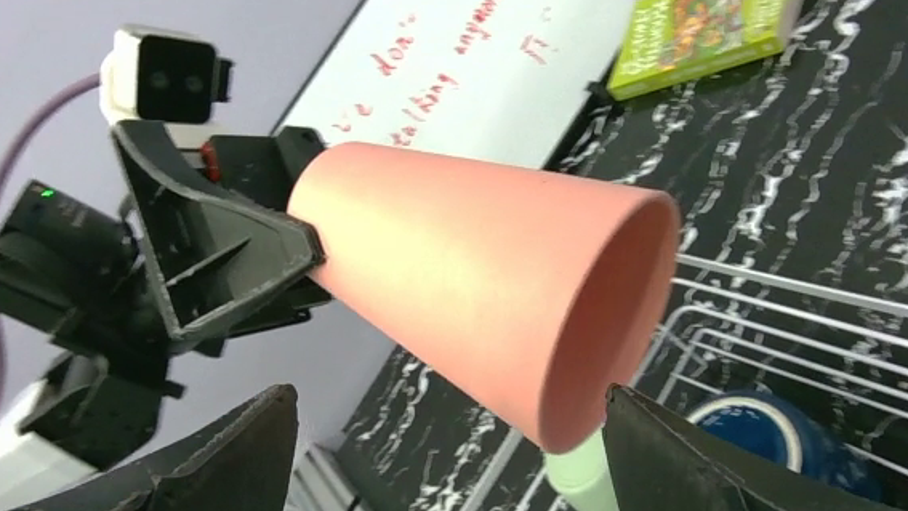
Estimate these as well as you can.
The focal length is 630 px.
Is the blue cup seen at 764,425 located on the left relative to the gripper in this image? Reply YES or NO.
NO
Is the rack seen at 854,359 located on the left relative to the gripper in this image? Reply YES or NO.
NO
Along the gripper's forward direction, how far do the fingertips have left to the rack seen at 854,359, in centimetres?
16.2 cm
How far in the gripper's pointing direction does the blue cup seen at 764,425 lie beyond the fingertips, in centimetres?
8.3 cm
